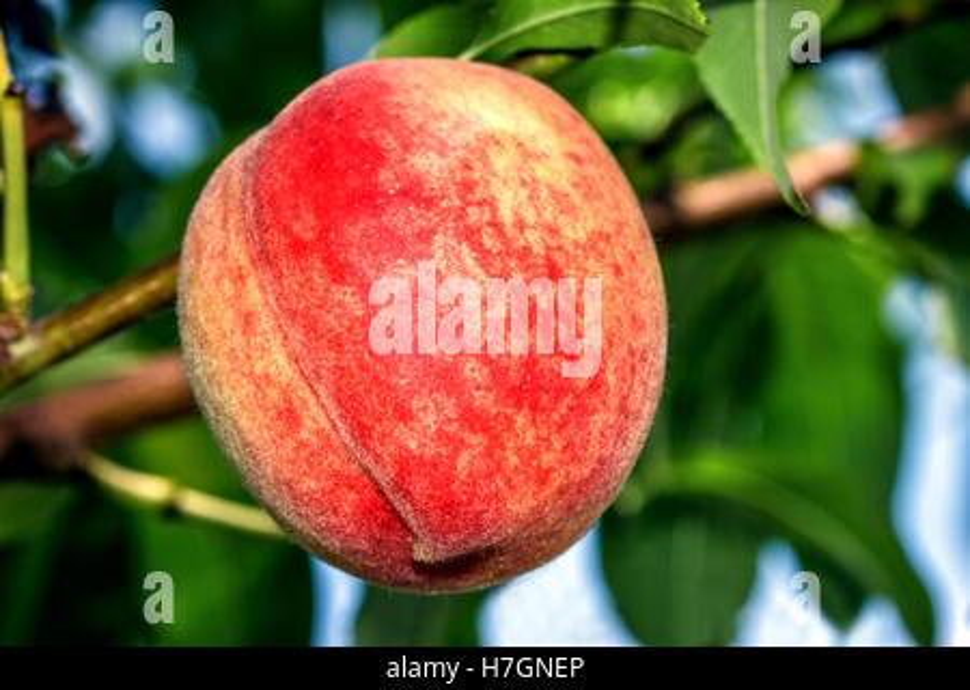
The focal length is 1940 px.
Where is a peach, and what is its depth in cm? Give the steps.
Location: (421, 399)
Edge pixels: (373, 63), (477, 585)
Apparent size = sqrt((477 - 373)**2 + (585 - 63)**2) = 532 px
Physical size ~ 7.2 cm
Distance = focal length * physical size / apparent size = 1940 * 7.2 / 532 = 26.3 cm
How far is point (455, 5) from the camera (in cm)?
29.8
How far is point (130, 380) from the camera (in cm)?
34.6
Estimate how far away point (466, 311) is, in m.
0.254
